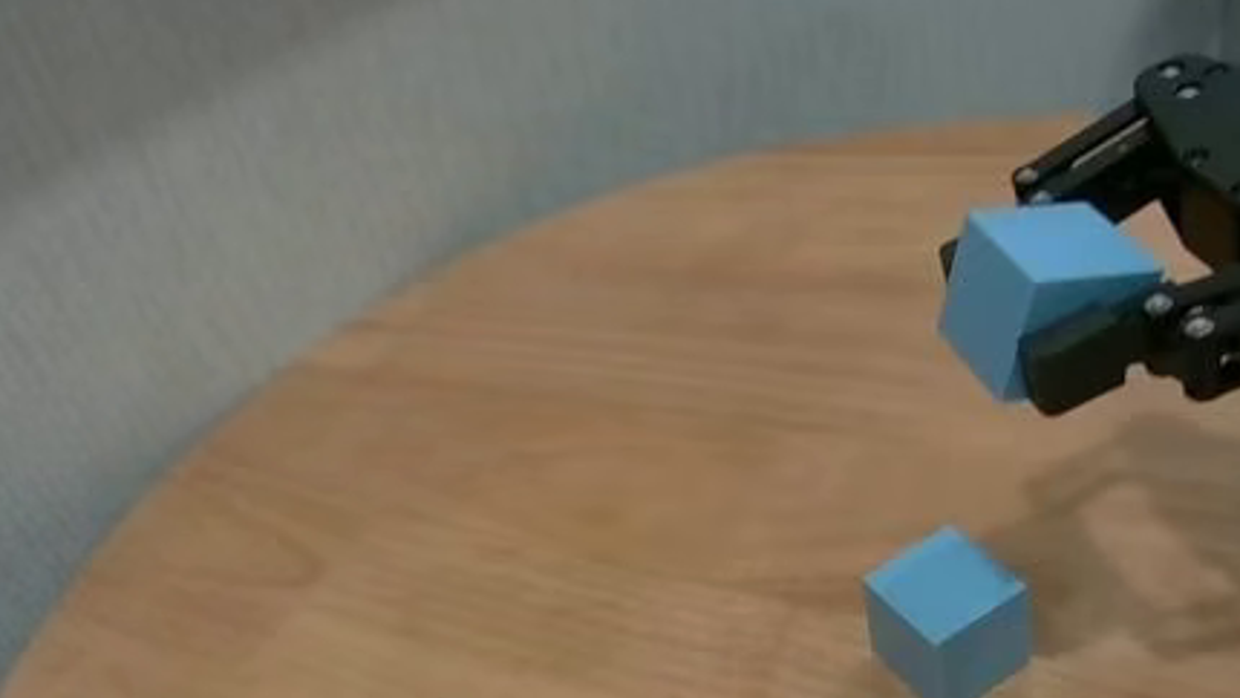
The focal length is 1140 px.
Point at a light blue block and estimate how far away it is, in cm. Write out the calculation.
Location: (1039, 263)
Edge pixels: (950, 344), (1102, 216)
Apparent size = √((1102 − 950)² + (344 − 216)²) = 199 px
Real size ≈ 4.1 cm
Depth = focal length × real size ÷ apparent size = 1140 × 4.1 ÷ 199 = 23.5 cm
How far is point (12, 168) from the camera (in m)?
0.407
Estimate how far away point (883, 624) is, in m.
0.301
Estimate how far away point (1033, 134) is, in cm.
51.5
